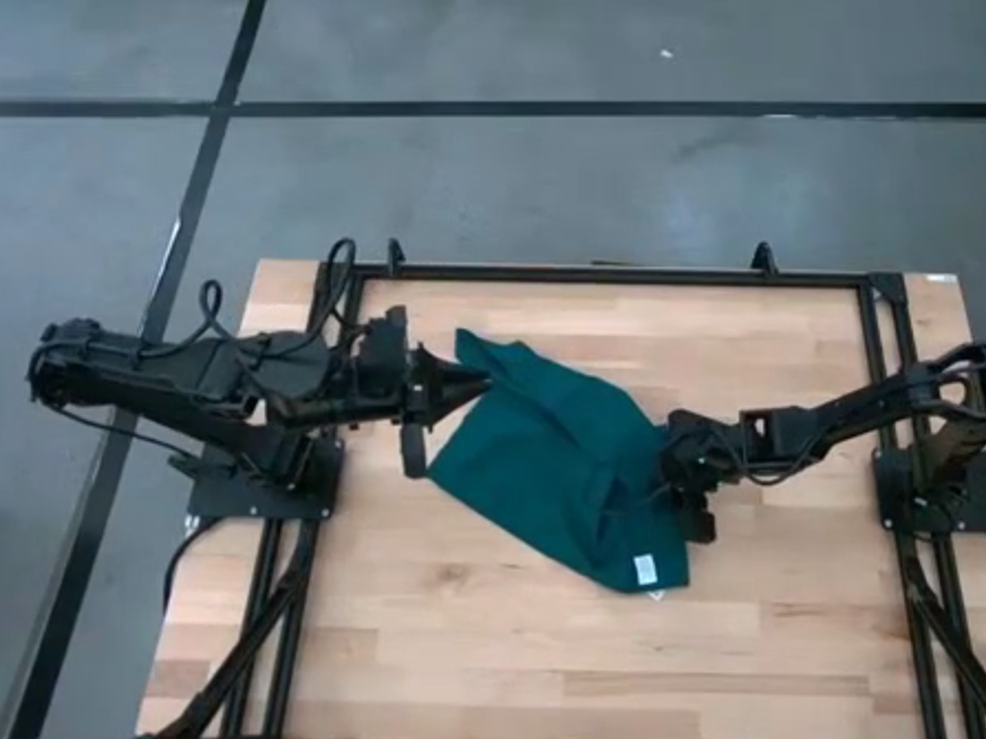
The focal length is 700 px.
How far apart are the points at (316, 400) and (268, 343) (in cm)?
6.5
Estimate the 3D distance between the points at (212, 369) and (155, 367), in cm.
6.7
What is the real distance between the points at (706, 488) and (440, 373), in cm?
41.7
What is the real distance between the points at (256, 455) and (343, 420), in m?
0.292
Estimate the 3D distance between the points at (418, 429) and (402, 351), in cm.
7.3
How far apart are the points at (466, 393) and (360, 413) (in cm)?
10.4
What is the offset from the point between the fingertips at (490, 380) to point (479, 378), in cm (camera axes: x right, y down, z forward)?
-1.1, -0.2, -0.1
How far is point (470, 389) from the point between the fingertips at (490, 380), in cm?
2.9
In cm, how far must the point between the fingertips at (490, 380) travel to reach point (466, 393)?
3.5
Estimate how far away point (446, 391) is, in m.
0.703
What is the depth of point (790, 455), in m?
0.829
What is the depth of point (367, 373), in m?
0.651
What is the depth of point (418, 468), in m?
0.660
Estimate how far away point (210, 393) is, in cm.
64.3
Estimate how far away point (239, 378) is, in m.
0.656
